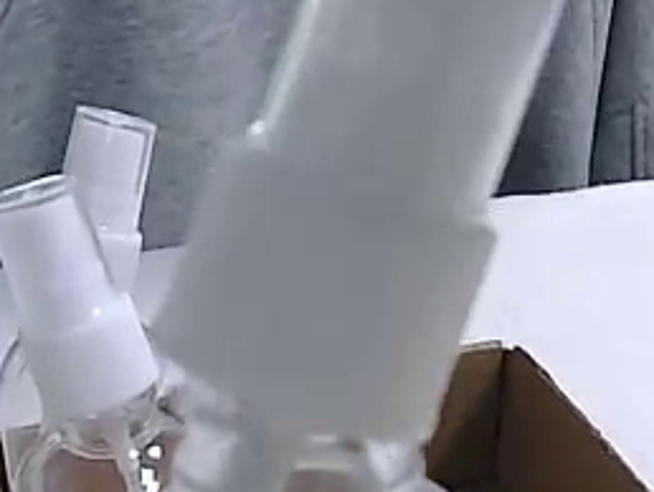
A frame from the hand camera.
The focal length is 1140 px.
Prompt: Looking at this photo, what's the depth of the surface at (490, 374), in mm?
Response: The camera is 333 mm from the surface at (490, 374).

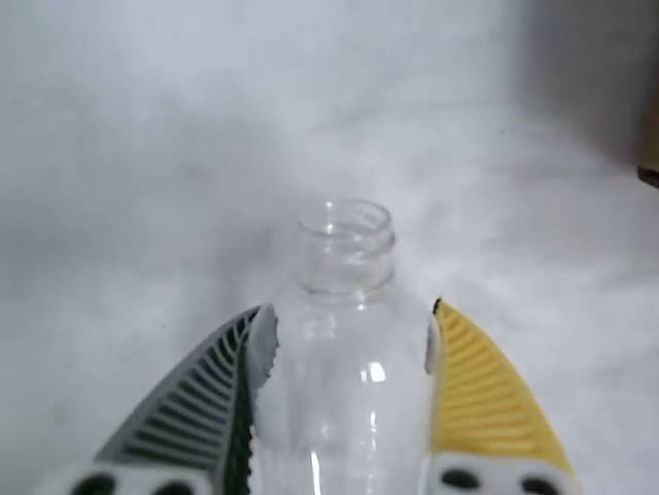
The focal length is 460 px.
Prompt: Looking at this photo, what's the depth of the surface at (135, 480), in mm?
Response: The camera is 73 mm from the surface at (135, 480).

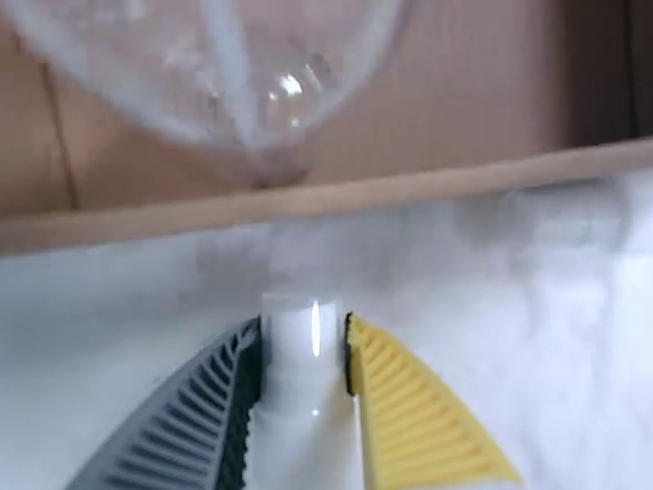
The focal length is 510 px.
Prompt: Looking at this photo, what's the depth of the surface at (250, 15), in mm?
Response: The camera is 139 mm from the surface at (250, 15).

